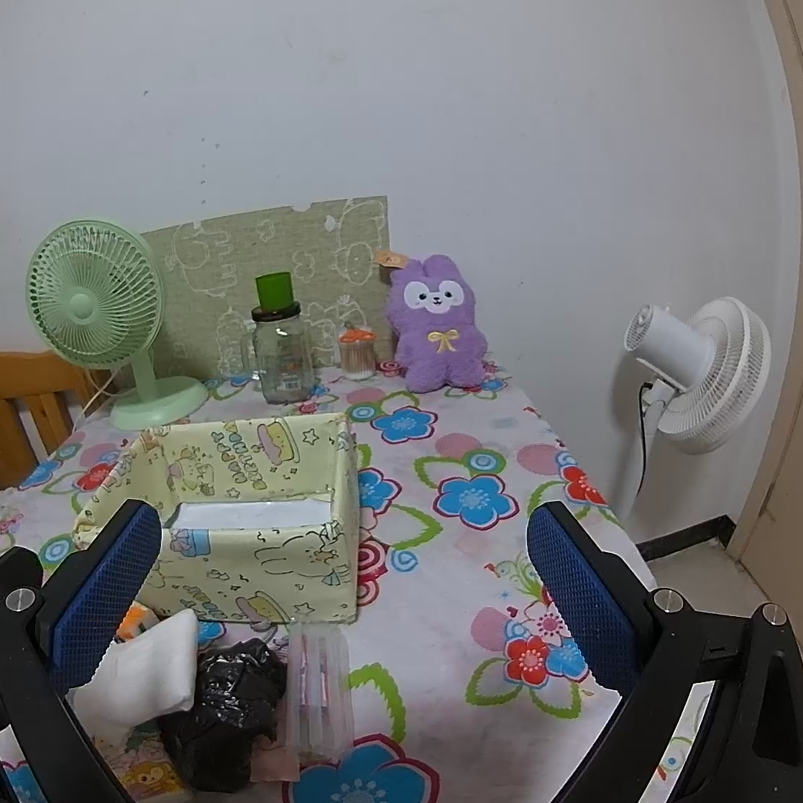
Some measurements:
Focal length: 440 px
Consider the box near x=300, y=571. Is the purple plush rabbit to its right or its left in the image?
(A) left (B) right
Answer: (B) right
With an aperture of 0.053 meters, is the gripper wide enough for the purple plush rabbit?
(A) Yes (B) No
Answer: (B) No
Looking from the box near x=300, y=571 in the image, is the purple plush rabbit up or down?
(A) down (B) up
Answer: (B) up
